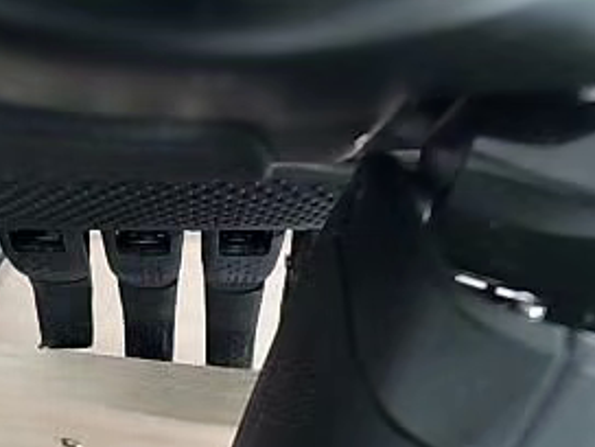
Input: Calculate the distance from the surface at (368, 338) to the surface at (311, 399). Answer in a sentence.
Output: I get 0.8 centimetres.
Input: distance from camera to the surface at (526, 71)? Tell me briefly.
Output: About 5.5 centimetres.
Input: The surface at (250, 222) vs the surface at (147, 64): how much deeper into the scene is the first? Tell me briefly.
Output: 4.9 centimetres behind.
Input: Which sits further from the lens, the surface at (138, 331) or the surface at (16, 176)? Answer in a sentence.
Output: The surface at (138, 331) lies farther out.
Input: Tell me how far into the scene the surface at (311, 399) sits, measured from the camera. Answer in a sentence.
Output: I'd say 5.7 centimetres.
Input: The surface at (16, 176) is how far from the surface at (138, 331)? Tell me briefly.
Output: roughly 10.3 centimetres
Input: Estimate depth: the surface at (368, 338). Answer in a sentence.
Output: Its depth is about 5.4 centimetres.
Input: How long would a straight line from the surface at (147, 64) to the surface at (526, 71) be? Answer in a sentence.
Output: I'd say 2.8 centimetres.
